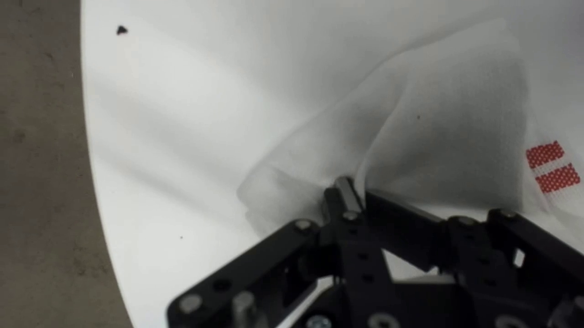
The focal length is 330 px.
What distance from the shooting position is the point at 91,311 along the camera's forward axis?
1.090 metres

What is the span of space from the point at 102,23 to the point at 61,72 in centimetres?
92.6

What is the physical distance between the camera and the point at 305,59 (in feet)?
0.523

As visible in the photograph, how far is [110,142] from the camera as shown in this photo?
17.4cm

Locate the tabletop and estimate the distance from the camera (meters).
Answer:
[169,150], 0.174 meters

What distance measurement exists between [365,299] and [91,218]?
44.07 inches

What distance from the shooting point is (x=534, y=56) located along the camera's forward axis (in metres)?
0.153

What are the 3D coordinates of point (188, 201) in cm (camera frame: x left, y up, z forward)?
(5.6, -2.0, 18.2)

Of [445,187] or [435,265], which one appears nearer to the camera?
[435,265]

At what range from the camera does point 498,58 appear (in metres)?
0.144

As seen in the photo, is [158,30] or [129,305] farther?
[129,305]

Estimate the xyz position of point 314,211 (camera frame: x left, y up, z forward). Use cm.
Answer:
(-1.1, -2.4, 16.7)

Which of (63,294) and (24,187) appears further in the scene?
(63,294)

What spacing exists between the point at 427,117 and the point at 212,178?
111 mm

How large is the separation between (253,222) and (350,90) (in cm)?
8.6

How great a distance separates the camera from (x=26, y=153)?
96.2 cm

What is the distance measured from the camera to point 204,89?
0.165 meters

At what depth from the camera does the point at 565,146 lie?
0.155 metres
